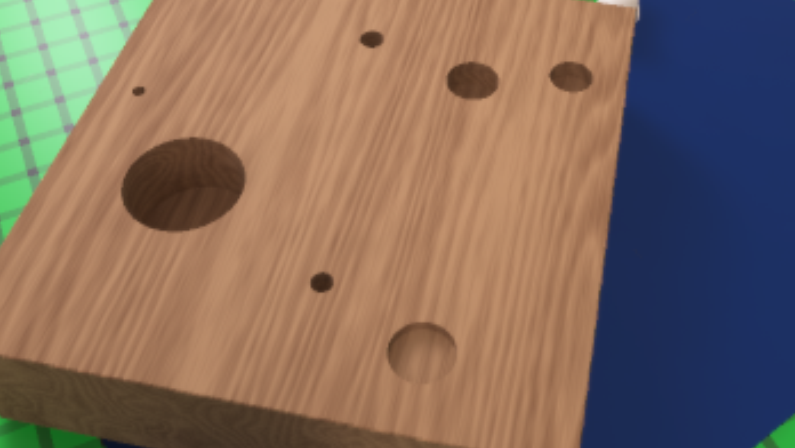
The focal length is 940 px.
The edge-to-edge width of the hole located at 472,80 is 2 centimeters.
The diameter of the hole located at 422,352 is 2 centimeters.
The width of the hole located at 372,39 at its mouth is 1 centimeter.
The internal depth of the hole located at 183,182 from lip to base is 3 centimeters.
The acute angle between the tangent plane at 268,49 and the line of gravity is 90°.
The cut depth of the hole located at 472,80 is 1 centimeter.
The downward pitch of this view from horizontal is 53°.
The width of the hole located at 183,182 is 4 centimeters.
